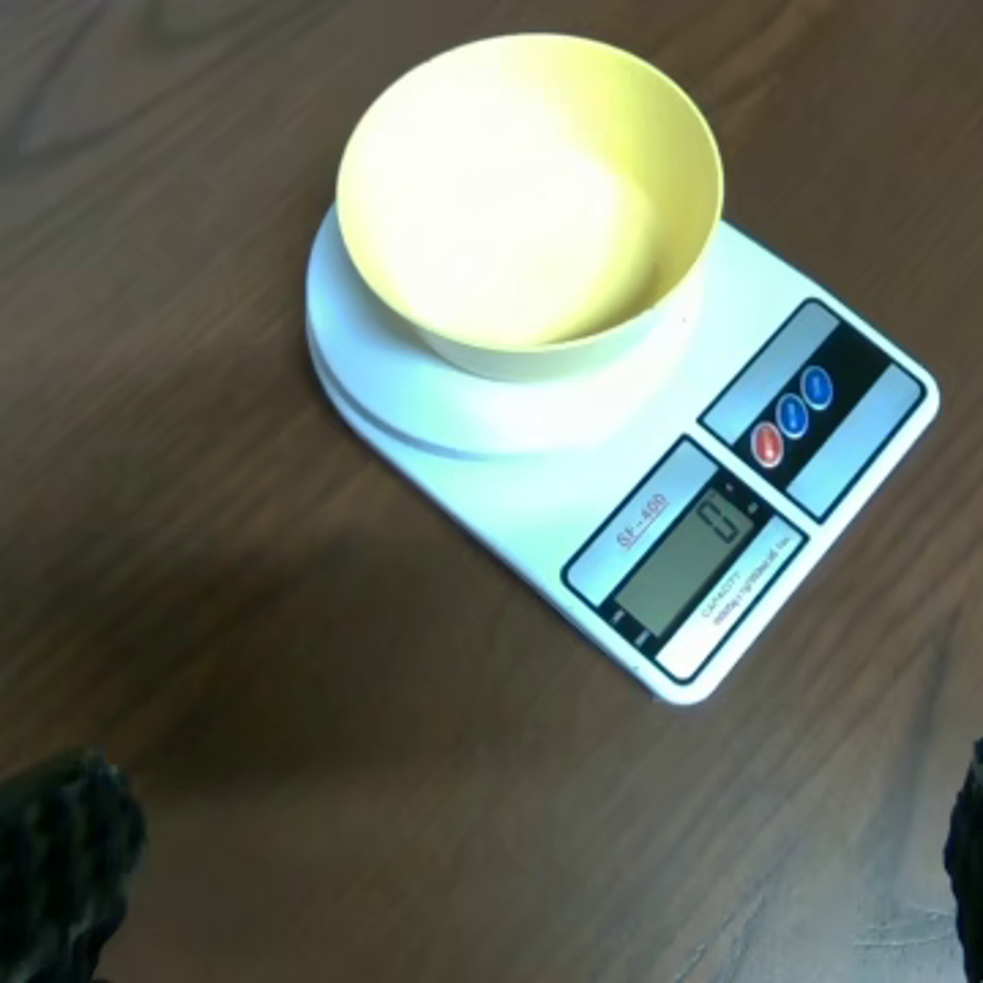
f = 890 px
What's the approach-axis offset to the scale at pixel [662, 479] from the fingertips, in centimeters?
20.2
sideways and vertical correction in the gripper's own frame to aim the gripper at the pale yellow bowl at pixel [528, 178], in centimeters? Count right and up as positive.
-0.8, 3.3
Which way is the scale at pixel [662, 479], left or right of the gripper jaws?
right
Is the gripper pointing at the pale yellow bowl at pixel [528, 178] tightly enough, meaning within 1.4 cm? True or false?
False
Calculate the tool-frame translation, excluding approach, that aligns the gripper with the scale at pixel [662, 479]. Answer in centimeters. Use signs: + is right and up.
3.8, -5.7
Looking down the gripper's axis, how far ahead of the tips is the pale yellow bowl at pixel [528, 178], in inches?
10.2
